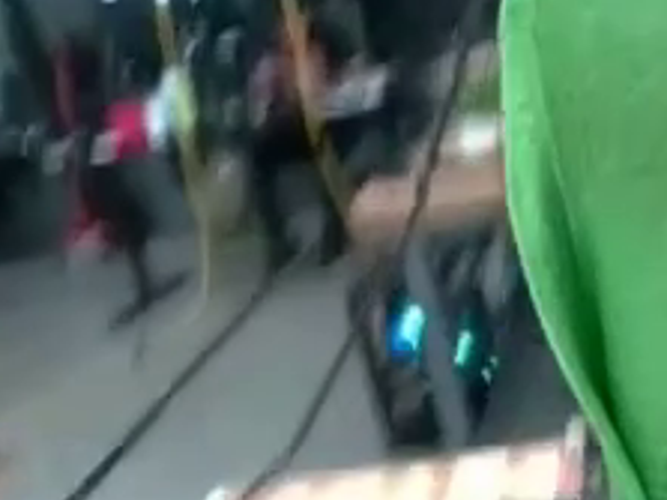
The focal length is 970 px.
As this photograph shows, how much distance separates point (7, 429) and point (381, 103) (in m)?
1.881

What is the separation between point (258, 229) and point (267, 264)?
0.181 m

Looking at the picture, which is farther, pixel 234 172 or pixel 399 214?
pixel 234 172

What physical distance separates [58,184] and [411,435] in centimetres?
299.2

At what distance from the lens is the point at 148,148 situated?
4.712m

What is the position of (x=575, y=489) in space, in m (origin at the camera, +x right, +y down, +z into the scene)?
(0.180, 0.180, 0.702)

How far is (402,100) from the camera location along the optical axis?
13.485 ft

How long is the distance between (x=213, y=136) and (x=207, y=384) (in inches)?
58.49

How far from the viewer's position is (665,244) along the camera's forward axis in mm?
75

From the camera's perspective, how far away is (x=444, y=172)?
1952 millimetres

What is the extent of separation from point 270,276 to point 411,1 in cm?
138.5

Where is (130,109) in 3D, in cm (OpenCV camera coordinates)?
(-85.1, -59.8, 466.4)

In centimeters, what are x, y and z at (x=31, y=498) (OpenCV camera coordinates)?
(-89.4, 75.9, 313.1)

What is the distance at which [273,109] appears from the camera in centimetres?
464.7

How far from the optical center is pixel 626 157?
0.076 m

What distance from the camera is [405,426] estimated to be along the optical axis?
8.591 feet

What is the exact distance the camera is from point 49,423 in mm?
3696

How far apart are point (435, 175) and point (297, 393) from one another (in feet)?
5.045

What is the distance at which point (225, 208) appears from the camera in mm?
4795
